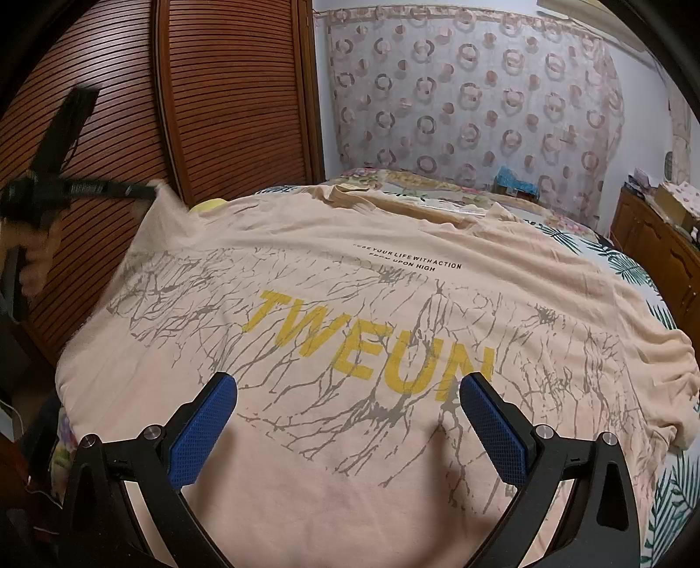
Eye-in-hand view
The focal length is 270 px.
pixel (386, 362) observed depth - 7.2 inches
closest to lens, pixel (351, 306) or pixel (498, 181) - pixel (351, 306)
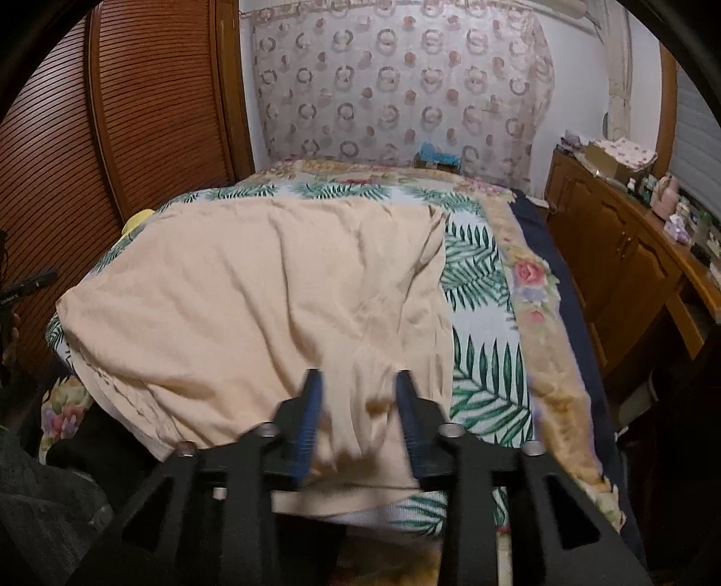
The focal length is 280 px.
pixel (399, 486) observed depth - 5.9 inches
closest to lens, pixel (326, 170) or pixel (303, 125) - pixel (326, 170)
